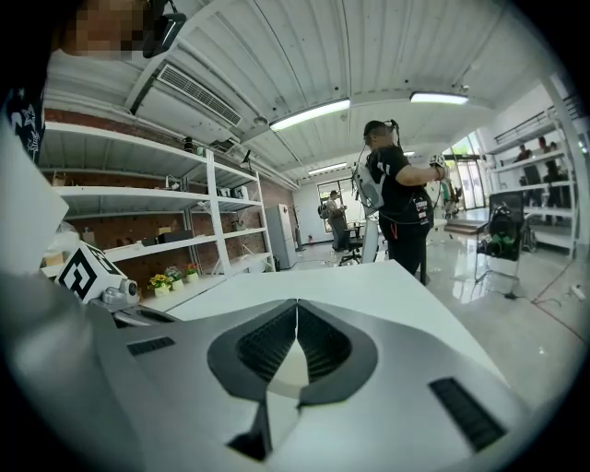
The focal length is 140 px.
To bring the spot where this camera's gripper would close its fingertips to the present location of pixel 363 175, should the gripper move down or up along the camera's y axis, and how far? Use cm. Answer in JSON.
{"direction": "up", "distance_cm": 47.6}

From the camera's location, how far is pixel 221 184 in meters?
2.114

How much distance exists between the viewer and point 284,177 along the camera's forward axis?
4.321 m

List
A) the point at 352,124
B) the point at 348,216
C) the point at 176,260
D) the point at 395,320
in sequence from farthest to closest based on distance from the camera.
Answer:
the point at 348,216, the point at 352,124, the point at 176,260, the point at 395,320

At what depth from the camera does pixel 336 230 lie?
2.732 m

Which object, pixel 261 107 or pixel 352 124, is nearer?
pixel 261 107

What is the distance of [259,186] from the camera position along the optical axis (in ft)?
7.405

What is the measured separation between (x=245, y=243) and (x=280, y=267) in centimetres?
99.7

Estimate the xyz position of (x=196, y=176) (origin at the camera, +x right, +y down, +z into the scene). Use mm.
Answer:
(-1365, -780, 1595)

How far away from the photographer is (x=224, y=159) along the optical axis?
96.55 inches

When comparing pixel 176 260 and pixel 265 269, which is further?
pixel 265 269

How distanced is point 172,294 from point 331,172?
5770 millimetres

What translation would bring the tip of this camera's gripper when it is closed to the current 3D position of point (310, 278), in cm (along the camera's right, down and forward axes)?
(6.1, 12.5, 42.0)

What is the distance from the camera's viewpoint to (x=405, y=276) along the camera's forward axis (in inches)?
14.27

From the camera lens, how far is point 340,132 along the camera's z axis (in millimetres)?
2720

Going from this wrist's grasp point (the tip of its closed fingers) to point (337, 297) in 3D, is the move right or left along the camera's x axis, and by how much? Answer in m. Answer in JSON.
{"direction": "right", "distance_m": 0.123}

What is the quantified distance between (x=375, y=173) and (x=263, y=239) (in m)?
2.899

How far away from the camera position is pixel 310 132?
2642mm

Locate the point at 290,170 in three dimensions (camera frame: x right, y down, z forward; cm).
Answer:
(-17.5, -203.6, 424.3)

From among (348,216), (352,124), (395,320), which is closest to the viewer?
(395,320)

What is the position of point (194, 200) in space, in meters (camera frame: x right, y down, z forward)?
(-1.021, -0.331, 1.204)

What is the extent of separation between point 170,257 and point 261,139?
9.175 feet

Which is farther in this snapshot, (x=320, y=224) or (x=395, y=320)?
(x=320, y=224)

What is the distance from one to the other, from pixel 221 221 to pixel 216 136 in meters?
1.388

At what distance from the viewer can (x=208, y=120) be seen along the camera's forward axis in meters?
1.369

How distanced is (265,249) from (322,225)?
2.873m

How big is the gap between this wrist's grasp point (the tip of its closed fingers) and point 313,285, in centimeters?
38.8
